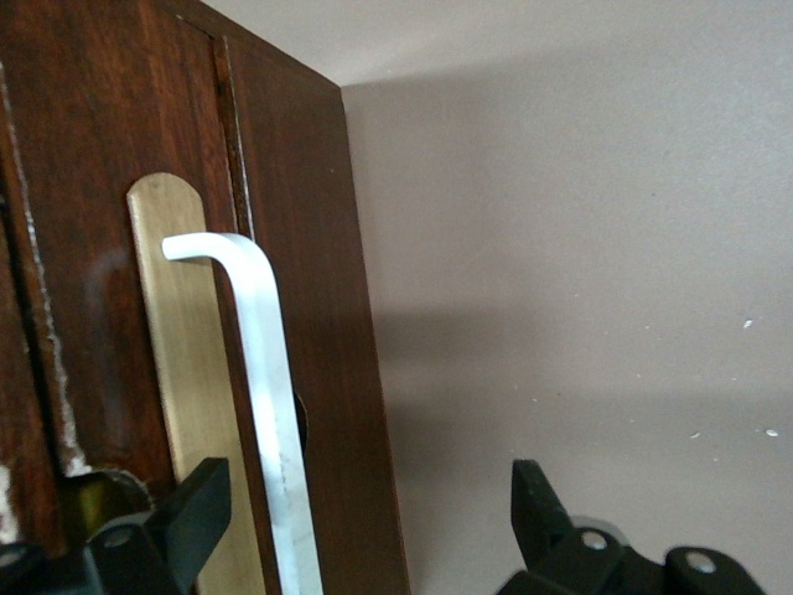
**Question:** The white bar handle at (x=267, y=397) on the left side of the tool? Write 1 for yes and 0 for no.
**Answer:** 1

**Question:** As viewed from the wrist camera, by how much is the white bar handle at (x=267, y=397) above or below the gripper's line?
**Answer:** Up by 1.4 inches.

